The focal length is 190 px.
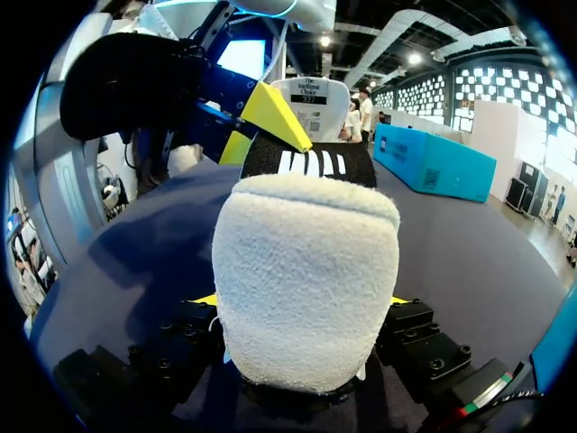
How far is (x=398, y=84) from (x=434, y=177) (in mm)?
7854

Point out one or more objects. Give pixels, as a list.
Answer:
- tongue [311, 163]

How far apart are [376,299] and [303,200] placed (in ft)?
0.118

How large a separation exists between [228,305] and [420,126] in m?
7.117

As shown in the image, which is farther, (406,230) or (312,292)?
(406,230)

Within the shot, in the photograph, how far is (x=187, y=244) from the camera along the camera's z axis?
0.202 metres

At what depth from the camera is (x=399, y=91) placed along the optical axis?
5.375m

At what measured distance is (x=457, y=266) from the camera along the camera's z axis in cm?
17.2

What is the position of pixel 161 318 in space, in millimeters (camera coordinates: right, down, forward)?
(-118, 82, 113)

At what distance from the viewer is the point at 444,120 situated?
4.235 m

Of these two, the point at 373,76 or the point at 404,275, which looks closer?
the point at 404,275

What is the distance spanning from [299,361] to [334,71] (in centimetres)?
829.4

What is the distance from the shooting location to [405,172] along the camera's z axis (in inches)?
16.67

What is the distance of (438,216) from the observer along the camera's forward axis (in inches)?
11.04

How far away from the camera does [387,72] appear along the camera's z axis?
5.021 meters

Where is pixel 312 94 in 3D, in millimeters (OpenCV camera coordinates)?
(10, -117, 146)

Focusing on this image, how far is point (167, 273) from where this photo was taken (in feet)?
0.518
